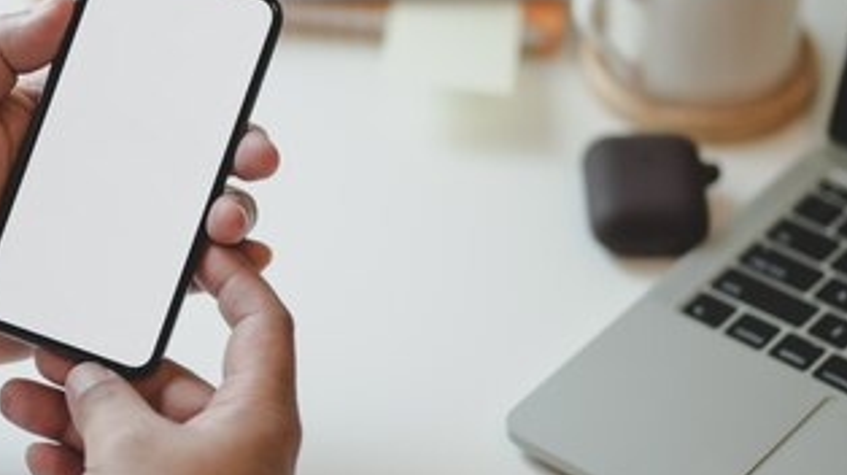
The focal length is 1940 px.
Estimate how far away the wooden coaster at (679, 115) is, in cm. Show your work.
Opposite edges: (588, 87), (820, 78)
Actual span ≈ 12.4 cm
Span in pixels = √((820 − 588)² + (87 − 78)²) = 232 px
Depth = focal length × actual span ÷ span in pixels = 1940 × 12.4 ÷ 232 = 103.7 cm
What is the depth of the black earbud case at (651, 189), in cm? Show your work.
Opposite edges: (581, 174), (720, 174)
Actual span ≈ 6.9 cm
Span in pixels = 720 − 581 = 139 px
Depth = focal length × actual span ÷ span in pixels = 1940 × 6.9 ÷ 139 = 96.3 cm
